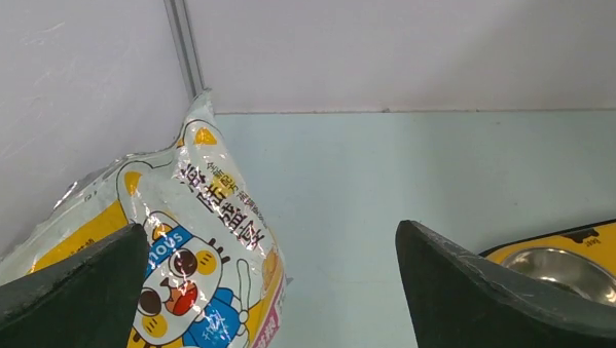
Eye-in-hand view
- What's farther from the viewpoint: point (x=519, y=43) or point (x=3, y=17)?
- Point (x=519, y=43)
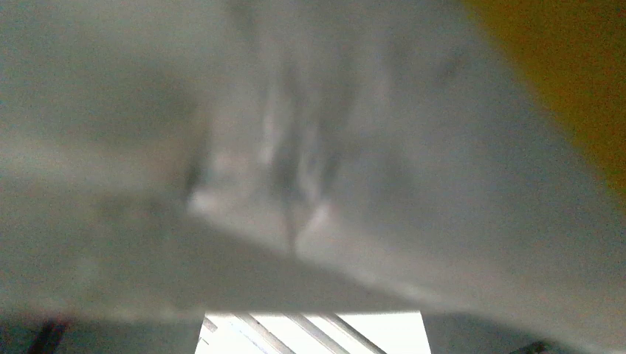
- What's farther from the viewpoint: point (x=184, y=27) or point (x=319, y=330)?
- Point (x=319, y=330)
